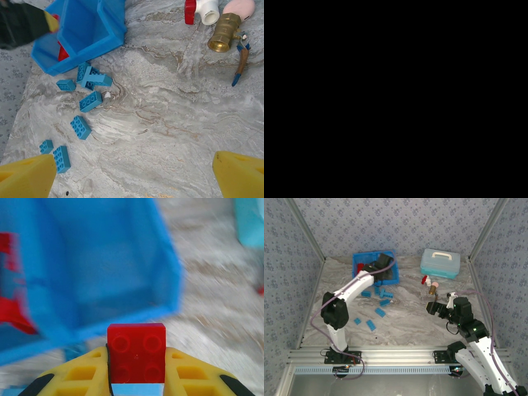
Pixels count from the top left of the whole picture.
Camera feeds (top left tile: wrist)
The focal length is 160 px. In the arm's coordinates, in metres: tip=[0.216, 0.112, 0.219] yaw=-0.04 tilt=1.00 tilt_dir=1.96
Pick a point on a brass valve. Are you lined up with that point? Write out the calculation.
Brass valve: pixel (222, 37)
Spot straight below the gripper: (206, 166)
Gap right in the image ≈ 0.073 m
Gap up in the image ≈ 0.197 m
Image right, in the arm's axes = (cos(yaw), sin(yaw)) = (cos(-0.04), sin(-0.04)) = (0.999, -0.040)
Image up, in the arm's axes = (-sin(yaw), cos(yaw)) = (0.040, 0.999)
Move = gap right × image right + gap up × image up = 0.073 × (0.999, -0.040) + 0.197 × (0.040, 0.999) = (0.081, 0.194) m
New position = tip + move = (0.216, 0.112) + (0.081, 0.194) = (0.297, 0.306) m
Length of the move = √(0.081² + 0.194²) = 0.210 m
Lined up (within 0.02 m)? 0.210 ≥ 0.02, so no
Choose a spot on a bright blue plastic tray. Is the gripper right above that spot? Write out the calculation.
Bright blue plastic tray: pixel (94, 43)
Spot straight below the gripper: (206, 166)
Gap right in the image ≈ -0.208 m
Gap up in the image ≈ 0.312 m
Image right, in the arm's axes = (cos(yaw), sin(yaw)) = (cos(-0.04), sin(-0.04)) = (0.999, -0.040)
Image up, in the arm's axes = (-sin(yaw), cos(yaw)) = (0.040, 0.999)
Move = gap right × image right + gap up × image up = -0.208 × (0.999, -0.040) + 0.312 × (0.040, 0.999) = (-0.195, 0.320) m
New position = tip + move = (0.216, 0.112) + (-0.195, 0.320) = (0.021, 0.432) m
Length of the move = √((-0.195)² + 0.320²) = 0.375 m
Lined up (within 0.02 m)? 0.375 ≥ 0.02, so no
